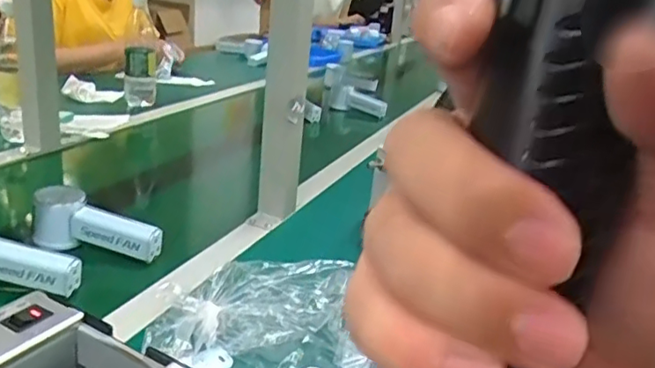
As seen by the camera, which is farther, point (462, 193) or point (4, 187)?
point (4, 187)

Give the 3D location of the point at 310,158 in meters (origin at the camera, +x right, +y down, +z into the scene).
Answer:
(-0.038, -0.056, 1.307)

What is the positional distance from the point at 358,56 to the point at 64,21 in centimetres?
102.9

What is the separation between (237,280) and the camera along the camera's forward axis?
0.569 m

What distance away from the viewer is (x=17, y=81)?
87.0 centimetres

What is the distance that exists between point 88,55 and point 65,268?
82.1cm

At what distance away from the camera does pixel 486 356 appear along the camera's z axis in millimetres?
114

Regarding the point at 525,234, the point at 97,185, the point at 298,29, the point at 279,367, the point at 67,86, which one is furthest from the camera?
the point at 97,185

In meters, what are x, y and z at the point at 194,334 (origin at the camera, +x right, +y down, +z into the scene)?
(-0.112, 0.126, 0.491)

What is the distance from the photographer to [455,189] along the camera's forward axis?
0.381 feet

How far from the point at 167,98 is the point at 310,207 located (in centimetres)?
66.3

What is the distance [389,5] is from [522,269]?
262.3 centimetres

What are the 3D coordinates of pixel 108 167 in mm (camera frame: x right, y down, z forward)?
(-522, -39, 1399)

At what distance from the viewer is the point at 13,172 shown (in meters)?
0.941

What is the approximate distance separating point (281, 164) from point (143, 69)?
20.45 inches

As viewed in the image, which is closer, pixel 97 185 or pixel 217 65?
pixel 97 185

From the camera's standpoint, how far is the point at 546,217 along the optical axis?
4.39 inches

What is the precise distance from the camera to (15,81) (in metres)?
0.870

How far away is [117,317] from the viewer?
21.84 inches

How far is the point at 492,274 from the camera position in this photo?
0.113 m

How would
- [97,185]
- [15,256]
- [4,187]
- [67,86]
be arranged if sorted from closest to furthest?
[15,256] → [4,187] → [67,86] → [97,185]

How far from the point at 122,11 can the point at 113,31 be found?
0.054m

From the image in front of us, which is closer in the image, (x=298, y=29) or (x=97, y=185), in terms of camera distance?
(x=298, y=29)
